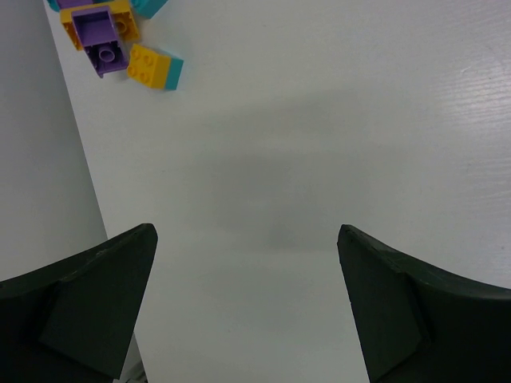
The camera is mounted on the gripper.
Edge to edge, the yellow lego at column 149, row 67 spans 3.6 cm.
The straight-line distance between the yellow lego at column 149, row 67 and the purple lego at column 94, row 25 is 5.5 cm.
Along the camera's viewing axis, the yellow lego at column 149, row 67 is 28.7 cm out.
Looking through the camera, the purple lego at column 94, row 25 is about 27.0 cm away.
